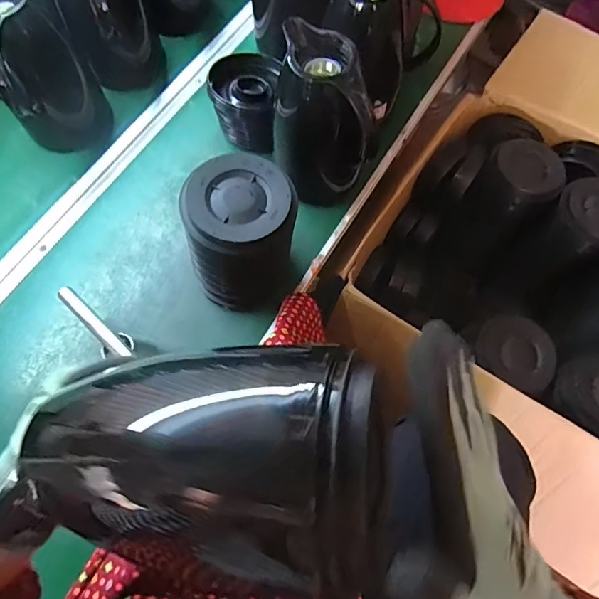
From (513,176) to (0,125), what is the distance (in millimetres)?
823

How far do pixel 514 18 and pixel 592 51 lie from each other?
55.9 centimetres

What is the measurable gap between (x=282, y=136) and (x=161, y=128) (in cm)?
25.1

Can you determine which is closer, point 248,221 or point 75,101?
point 248,221

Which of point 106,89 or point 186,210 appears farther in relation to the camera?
point 106,89

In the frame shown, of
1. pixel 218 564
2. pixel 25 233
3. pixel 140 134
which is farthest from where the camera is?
pixel 140 134

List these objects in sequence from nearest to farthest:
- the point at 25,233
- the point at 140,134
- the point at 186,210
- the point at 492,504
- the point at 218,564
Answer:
the point at 492,504 < the point at 218,564 < the point at 186,210 < the point at 25,233 < the point at 140,134

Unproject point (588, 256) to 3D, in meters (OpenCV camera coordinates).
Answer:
(0.469, -0.070, 0.733)

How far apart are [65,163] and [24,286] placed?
7.95 inches

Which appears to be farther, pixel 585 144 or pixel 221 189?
pixel 585 144

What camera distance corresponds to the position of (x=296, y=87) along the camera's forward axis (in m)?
0.53

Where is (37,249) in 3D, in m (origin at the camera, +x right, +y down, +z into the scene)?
(-0.365, -0.070, 0.630)

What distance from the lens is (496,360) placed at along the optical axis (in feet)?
2.15

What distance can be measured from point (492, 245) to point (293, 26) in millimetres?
500

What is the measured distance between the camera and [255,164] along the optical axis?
19.50 inches

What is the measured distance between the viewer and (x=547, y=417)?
589 millimetres

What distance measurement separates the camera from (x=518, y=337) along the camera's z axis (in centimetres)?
67.7

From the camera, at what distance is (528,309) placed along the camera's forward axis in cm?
81.6

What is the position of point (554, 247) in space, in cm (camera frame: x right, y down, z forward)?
(42.9, -8.7, 75.9)

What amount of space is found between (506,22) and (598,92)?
630 mm

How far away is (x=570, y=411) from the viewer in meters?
0.64

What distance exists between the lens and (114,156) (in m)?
0.69

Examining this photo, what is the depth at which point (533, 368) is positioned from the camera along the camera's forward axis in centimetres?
66.3
